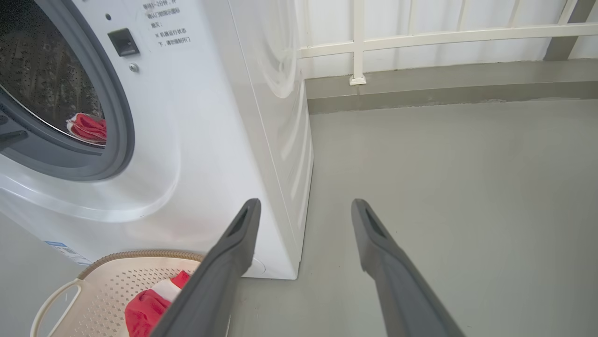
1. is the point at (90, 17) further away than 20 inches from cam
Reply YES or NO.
NO
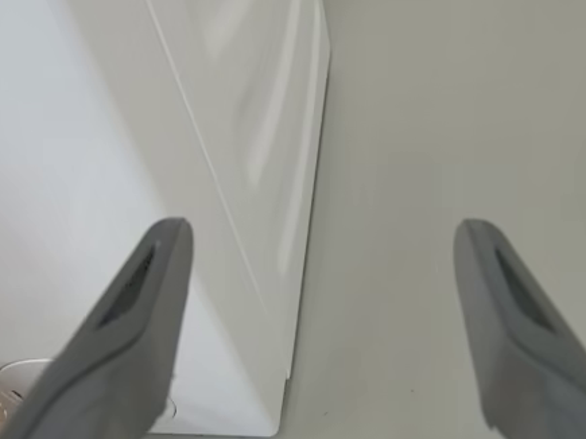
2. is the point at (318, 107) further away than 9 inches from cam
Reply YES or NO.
YES
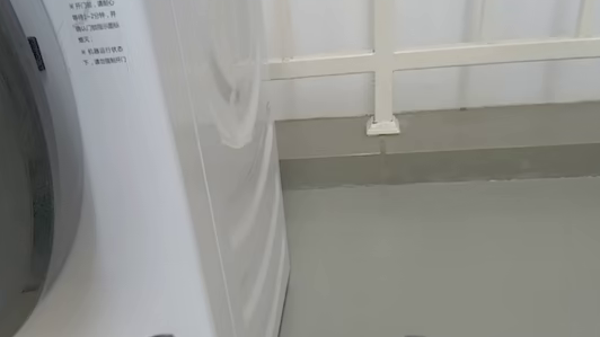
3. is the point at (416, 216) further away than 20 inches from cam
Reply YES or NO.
YES
